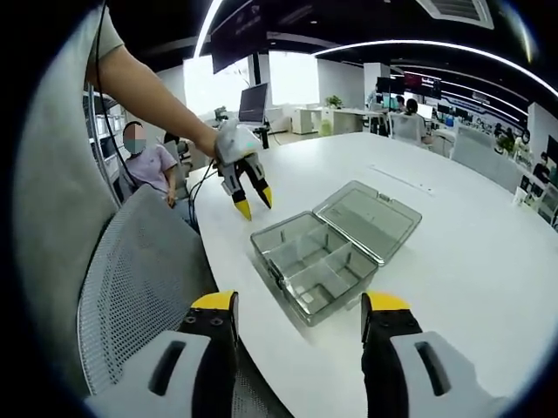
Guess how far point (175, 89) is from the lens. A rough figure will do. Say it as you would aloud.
two hundred fifty-nine centimetres
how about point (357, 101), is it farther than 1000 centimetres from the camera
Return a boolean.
false
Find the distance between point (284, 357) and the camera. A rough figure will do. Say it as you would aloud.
seventeen centimetres
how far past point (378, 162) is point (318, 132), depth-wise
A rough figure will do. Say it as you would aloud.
three hundred fifty-nine centimetres
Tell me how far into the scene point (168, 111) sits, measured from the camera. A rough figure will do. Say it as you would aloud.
twenty-five centimetres
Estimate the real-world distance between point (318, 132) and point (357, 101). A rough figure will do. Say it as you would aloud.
two hundred twenty-four centimetres
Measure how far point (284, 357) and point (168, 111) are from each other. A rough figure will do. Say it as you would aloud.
forty-three centimetres
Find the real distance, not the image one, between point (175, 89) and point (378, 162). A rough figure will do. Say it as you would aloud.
four hundred sixteen centimetres
